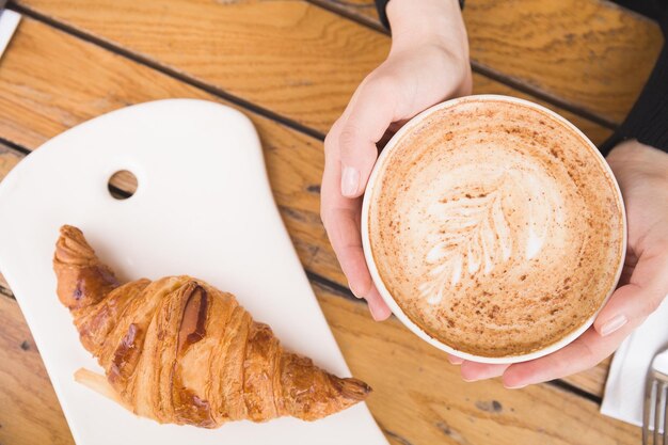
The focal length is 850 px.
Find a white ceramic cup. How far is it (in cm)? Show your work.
Position in the image: (375, 267)
Endpoints: (424, 111), (526, 359)
Apparent size = sqrt((526 - 424)**2 + (359 - 111)**2) = 268 px
Actual size ~ 11.6 cm
Depth = focal length * actual size / apparent size = 850 * 11.6 / 268 = 36.8 cm
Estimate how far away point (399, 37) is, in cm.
44.1
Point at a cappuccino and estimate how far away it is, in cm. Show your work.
Position in the image: (494, 226)
Endpoints: (396, 137), (592, 316)
Apparent size = sqrt((592 - 396)**2 + (316 - 137)**2) = 265 px
Actual size ~ 11.7 cm
Depth = focal length * actual size / apparent size = 850 * 11.7 / 265 = 37.5 cm
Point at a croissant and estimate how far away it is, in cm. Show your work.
Position in the image: (188, 349)
Endpoints: (58, 289), (344, 409)
Apparent size = sqrt((344 - 58)**2 + (409 - 289)**2) = 310 px
Actual size ~ 14.7 cm
Depth = focal length * actual size / apparent size = 850 * 14.7 / 310 = 40.3 cm
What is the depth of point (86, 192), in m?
0.452
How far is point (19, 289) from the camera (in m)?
0.438
